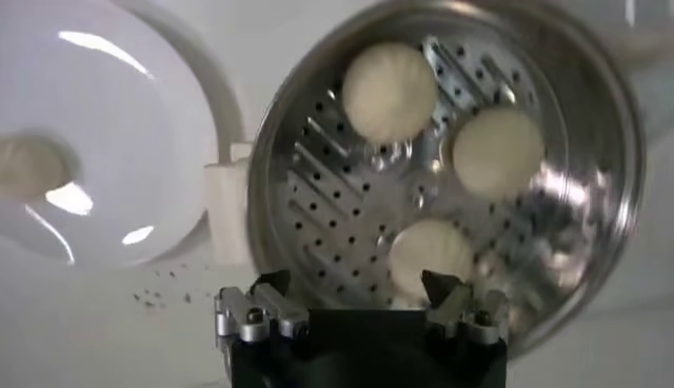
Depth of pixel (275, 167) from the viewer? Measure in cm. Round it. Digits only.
30

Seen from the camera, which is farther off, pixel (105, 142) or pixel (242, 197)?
pixel (105, 142)

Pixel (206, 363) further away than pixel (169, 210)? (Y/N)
Y

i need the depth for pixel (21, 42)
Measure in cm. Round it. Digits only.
38

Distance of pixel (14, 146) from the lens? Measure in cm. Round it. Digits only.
40

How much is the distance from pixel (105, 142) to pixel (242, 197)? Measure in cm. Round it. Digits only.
28

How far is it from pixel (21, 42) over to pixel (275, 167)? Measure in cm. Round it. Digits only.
33

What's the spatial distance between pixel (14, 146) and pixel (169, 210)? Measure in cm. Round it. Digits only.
18

